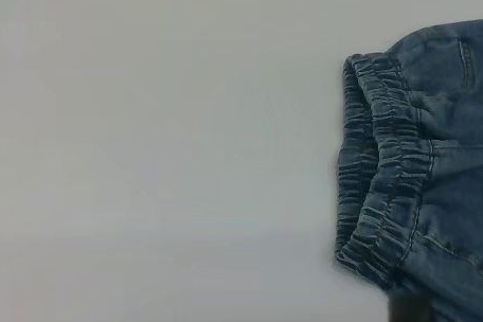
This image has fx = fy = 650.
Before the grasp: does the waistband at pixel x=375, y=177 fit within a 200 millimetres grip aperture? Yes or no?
Yes.
